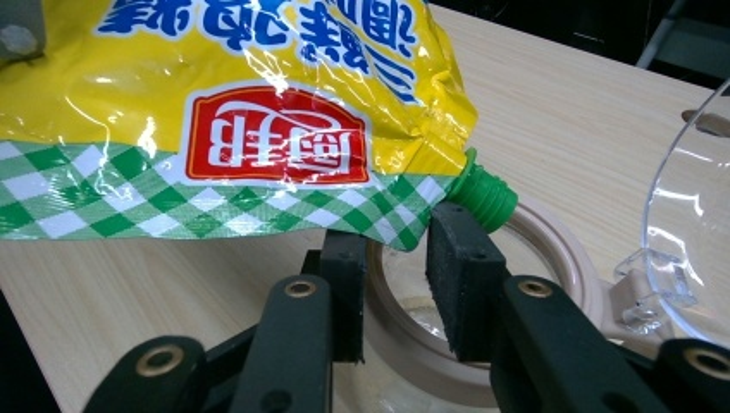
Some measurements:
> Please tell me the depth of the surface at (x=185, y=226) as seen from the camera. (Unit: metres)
It's 0.076 metres away.
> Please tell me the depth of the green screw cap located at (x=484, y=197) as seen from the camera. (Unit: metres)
It's 0.099 metres away.
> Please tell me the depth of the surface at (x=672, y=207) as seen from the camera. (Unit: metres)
It's 0.108 metres away.
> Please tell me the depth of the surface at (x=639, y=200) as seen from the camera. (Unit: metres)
It's 0.282 metres away.
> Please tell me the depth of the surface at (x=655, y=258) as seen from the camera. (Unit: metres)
It's 0.105 metres away.
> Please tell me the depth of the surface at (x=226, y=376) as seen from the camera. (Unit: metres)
It's 0.064 metres away.
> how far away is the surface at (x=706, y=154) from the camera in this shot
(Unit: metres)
The depth is 0.106 metres.
